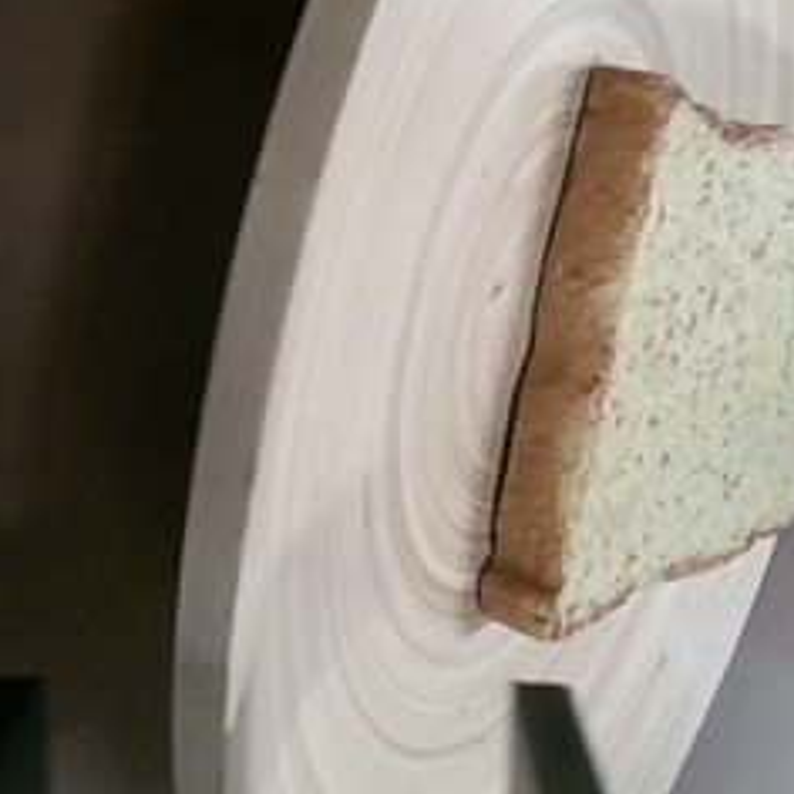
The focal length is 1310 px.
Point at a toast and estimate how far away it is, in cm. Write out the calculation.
Pixel: (701, 354)
Edges: (639, 591), (739, 121)
Size in the image = √((739 - 639)² + (591 - 121)²) = 481 px
True size ≈ 10.7 cm
Depth = focal length × true size / size in the image = 1310 × 10.7 / 481 = 29.1 cm
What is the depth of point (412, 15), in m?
0.167
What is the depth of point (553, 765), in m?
0.136
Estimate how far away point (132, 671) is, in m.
0.205
